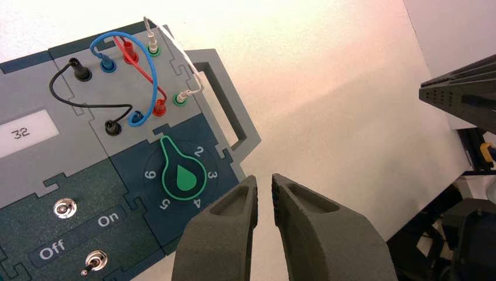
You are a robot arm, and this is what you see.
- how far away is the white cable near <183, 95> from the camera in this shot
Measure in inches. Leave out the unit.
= 9.7
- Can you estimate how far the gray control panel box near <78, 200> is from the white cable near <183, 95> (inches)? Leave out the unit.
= 5.2
